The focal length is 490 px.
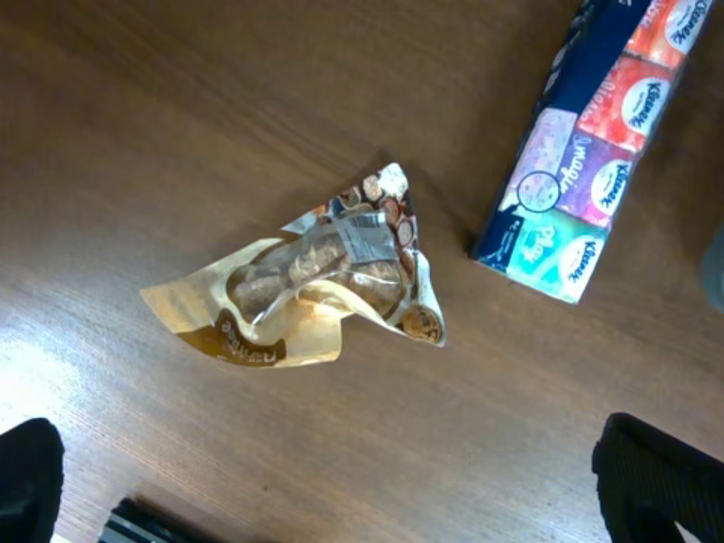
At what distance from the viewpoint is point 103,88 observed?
0.389 m

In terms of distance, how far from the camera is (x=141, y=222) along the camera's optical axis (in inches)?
15.55

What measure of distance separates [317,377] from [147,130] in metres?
0.243

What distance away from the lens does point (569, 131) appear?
0.320m

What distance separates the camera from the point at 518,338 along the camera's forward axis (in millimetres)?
388

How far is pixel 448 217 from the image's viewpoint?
383mm

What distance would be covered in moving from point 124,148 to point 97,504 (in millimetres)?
306

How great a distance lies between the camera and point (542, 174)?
32.3 centimetres

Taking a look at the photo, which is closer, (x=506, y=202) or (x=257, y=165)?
(x=506, y=202)

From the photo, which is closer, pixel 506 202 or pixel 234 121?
pixel 506 202

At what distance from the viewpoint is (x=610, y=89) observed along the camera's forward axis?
1.038 feet

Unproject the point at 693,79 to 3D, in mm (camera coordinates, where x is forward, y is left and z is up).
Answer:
(367, -246, 143)

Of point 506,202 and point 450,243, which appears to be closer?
point 506,202

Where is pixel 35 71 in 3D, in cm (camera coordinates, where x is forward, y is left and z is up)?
(39.1, 26.7, 16.4)

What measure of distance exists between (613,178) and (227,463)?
365 millimetres

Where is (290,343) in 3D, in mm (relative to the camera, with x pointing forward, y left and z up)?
(352, 52, -51)

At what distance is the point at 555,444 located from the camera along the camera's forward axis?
0.392 m

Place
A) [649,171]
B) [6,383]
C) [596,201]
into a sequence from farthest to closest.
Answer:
1. [6,383]
2. [649,171]
3. [596,201]

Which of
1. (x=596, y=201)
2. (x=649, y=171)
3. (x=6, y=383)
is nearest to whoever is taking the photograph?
(x=596, y=201)

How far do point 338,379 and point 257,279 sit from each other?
105 mm

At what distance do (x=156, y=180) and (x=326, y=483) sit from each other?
0.285 meters

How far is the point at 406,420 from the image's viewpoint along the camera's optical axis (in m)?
0.397

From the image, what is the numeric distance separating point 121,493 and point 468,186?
389 millimetres
